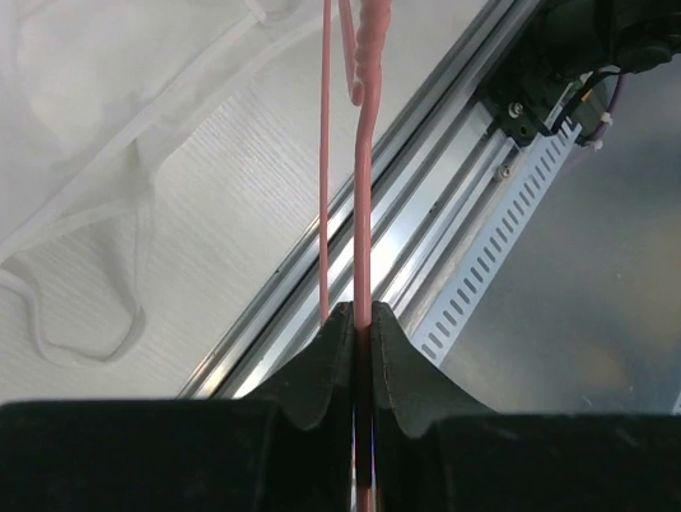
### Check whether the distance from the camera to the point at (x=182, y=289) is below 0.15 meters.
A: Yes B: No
B

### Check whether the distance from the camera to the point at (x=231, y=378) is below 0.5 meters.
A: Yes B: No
A

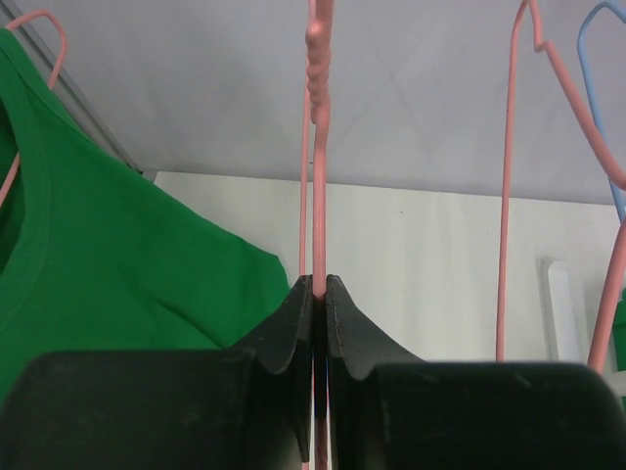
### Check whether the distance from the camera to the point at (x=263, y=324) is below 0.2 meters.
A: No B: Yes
B

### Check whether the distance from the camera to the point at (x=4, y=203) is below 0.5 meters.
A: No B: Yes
B

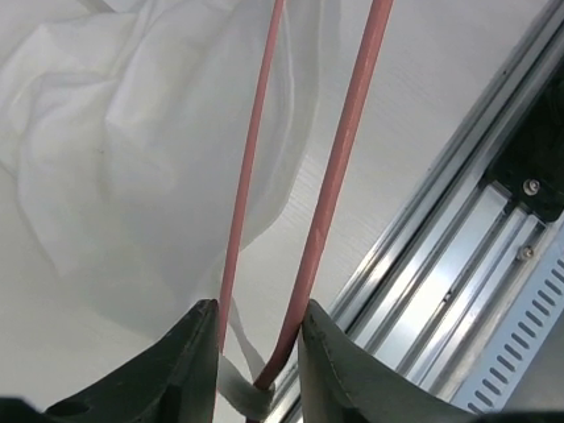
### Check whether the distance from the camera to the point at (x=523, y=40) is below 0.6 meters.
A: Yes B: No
A

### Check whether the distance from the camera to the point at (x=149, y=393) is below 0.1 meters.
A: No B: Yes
B

